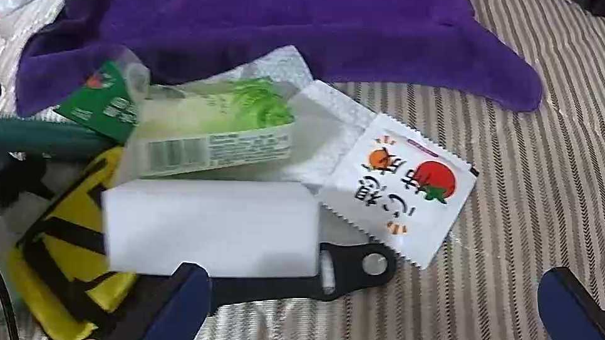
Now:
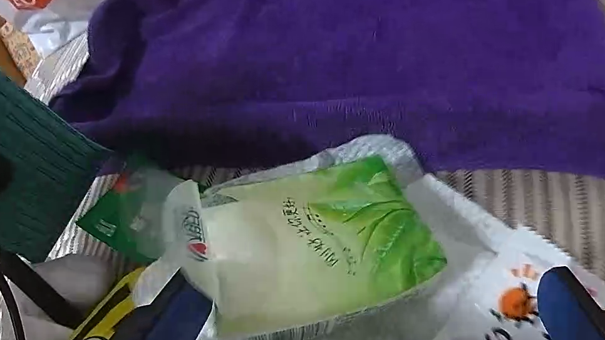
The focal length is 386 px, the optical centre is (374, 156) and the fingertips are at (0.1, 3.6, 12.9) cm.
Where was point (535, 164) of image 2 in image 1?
[404, 79]
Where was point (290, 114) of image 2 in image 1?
[223, 49]
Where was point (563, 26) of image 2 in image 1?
out of view
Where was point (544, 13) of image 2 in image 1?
out of view
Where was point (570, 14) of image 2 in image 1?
out of view
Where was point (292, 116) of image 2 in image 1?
[224, 50]
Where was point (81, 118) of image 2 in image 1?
[57, 51]
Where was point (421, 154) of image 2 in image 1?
[316, 68]
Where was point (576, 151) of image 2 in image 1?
[434, 69]
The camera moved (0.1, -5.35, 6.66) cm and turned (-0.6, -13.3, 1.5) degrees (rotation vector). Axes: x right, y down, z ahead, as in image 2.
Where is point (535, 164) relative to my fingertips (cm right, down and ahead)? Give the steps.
In image 1: (404, 79)
Lens distortion: small
With the camera's turn undone = (404, 79) rotated by (0.6, 13.3, -1.5) degrees = (495, 69)
Shift in y = 69 - 164 = -95 px
Pixels from centre = 69 - 156 = -87 px
Depth = (focal length · move down - pixels from centre · move ahead) / shift = (386 · (-5.35) - (-87) · 6.66) / (-95) = (-2065.1 - (-579.42)) / (-95) = -1485.68 / (-95) = 15.6 cm
Right of the camera ≈ 6.9 cm
Down from the camera ≈ 0.4 cm
Offset = (right, down, depth) - fingertips = (6.9, 0.4, 15.6) - (0.1, 3.6, 12.9) = (6.8, -3.2, 2.7) cm
Is that point where the fingertips would close? no
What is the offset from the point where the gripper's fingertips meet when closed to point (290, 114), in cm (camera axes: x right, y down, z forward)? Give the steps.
In image 1: (223, 49)
Lens distortion: too large to triangulate
Depth by eye ≈ 15.0 cm
Right of the camera ≈ -3.4 cm
Down from the camera ≈ -1.7 cm
Offset = (right, down, depth) - fingertips = (-3.4, -1.7, 15.0) - (0.1, 3.6, 12.9) = (-3.5, -5.3, 2.1) cm
Is that point where the fingertips would close? no
